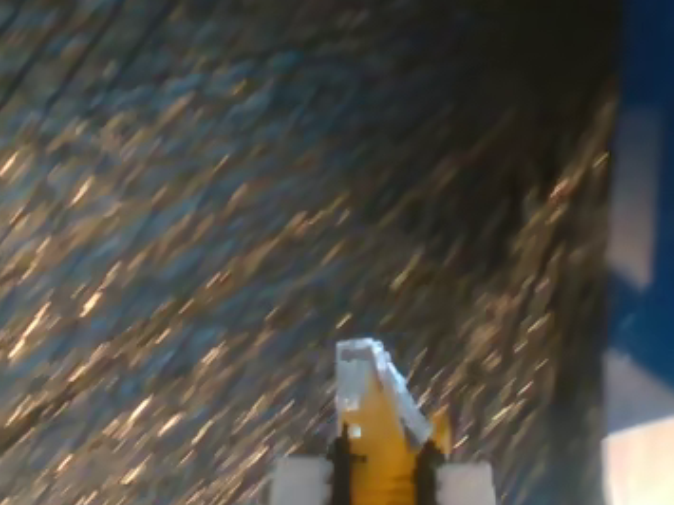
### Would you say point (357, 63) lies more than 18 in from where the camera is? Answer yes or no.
No

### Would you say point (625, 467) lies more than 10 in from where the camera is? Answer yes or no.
Yes

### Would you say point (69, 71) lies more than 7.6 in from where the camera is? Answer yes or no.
Yes

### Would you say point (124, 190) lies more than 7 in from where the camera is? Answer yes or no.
Yes

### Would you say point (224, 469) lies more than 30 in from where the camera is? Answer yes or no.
No

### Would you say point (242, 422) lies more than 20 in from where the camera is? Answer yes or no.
No

